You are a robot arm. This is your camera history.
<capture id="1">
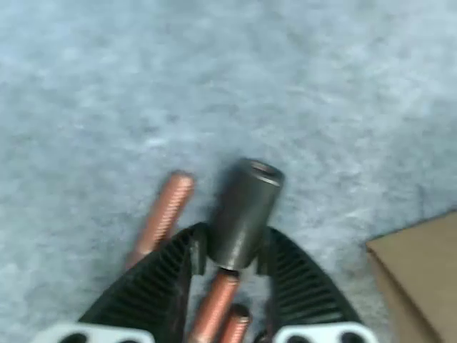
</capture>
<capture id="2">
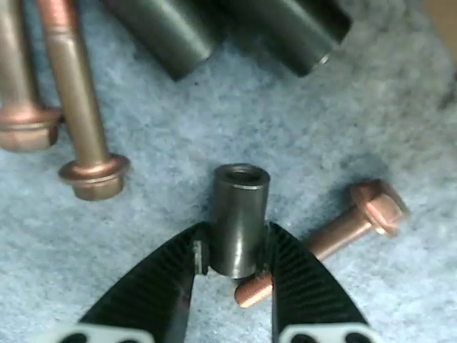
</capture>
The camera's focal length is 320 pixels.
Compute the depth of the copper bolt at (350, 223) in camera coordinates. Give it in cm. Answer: around 10.3 cm
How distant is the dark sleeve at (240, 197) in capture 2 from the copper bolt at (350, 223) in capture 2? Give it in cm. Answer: around 3.7 cm
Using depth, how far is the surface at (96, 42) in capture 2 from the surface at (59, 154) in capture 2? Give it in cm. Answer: around 4.1 cm
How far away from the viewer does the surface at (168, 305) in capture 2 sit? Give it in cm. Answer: around 8.3 cm
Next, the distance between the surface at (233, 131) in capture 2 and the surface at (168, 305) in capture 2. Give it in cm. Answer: around 5.3 cm
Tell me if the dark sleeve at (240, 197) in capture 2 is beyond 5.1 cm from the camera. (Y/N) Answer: Y
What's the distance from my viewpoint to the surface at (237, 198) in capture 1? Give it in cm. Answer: around 10.2 cm
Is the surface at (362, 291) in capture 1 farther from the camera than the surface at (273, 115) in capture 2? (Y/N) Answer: Y
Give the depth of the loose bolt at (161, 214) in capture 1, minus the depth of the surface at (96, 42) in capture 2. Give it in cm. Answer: 2.1 cm
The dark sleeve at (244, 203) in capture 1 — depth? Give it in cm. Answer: around 10.1 cm
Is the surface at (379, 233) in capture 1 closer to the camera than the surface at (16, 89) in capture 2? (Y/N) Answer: N
